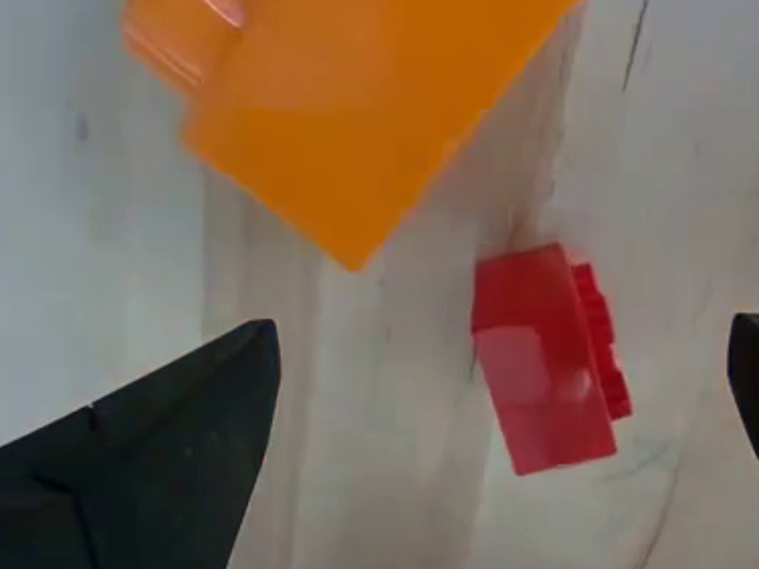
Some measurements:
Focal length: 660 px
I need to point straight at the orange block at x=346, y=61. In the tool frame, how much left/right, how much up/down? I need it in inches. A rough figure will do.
1 in to the left, 2 in up

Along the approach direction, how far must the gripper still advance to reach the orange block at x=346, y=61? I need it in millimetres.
8 mm

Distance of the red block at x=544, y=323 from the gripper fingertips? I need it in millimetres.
8 mm

